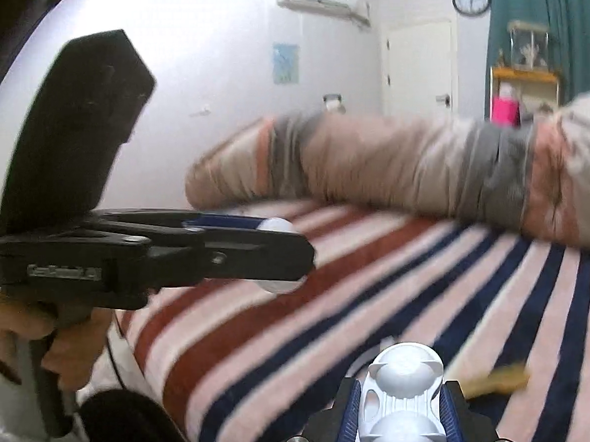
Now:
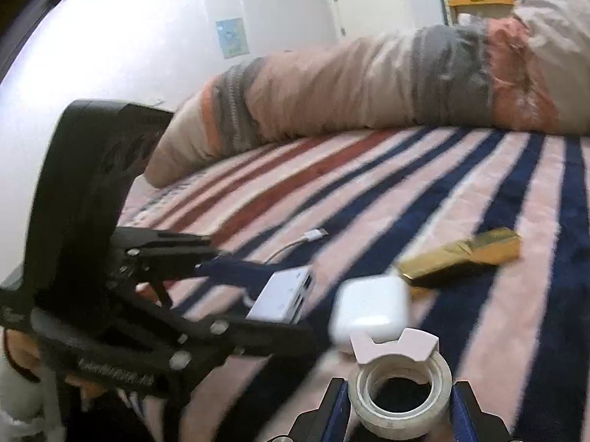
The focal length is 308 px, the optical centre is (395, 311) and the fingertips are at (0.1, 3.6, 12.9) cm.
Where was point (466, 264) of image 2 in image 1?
[491, 392]
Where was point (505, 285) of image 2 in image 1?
[514, 408]
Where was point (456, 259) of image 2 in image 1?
[486, 389]
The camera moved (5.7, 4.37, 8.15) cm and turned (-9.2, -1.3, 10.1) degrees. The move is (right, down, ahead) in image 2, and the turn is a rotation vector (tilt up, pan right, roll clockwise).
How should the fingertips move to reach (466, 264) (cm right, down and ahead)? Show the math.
Match in image 1: (491, 392)
Lens distortion: too large to triangulate
Estimated depth ≈ 19.0 cm
Right of the camera ≈ 4.5 cm
Down from the camera ≈ -3.0 cm
From the fingertips = (right, down, depth) − fingertips = (4.5, -3.0, 19.0) − (0.1, 3.6, 12.9) = (4.4, -6.6, 6.1) cm
Would closing now pinch that exact spot? no
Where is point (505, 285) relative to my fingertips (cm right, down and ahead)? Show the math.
Match in image 1: (514, 408)
Lens distortion: too large to triangulate
Estimated depth ≈ 18.4 cm
Right of the camera ≈ 6.9 cm
Down from the camera ≈ -1.7 cm
From the fingertips = (right, down, depth) − fingertips = (6.9, -1.7, 18.4) − (0.1, 3.6, 12.9) = (6.8, -5.3, 5.5) cm
Would closing now pinch that exact spot? no
